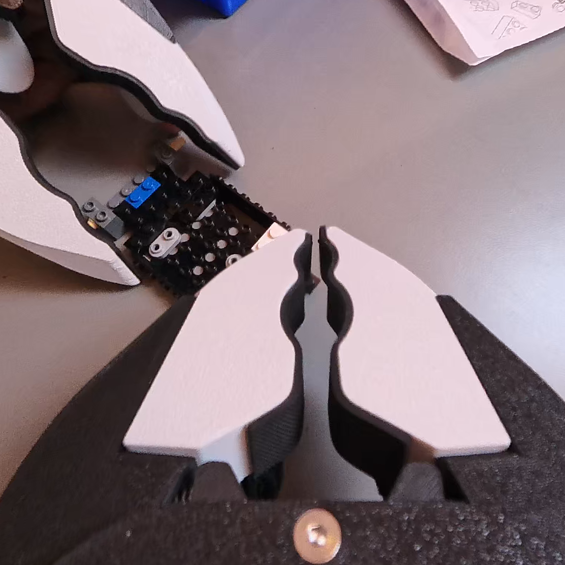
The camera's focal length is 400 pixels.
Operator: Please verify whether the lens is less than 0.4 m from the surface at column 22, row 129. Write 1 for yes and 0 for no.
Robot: 1
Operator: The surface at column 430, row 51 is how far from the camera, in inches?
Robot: 8
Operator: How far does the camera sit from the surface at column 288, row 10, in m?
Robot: 0.23
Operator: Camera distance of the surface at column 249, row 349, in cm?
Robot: 8
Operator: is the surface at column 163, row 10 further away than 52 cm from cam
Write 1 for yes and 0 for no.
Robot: 0
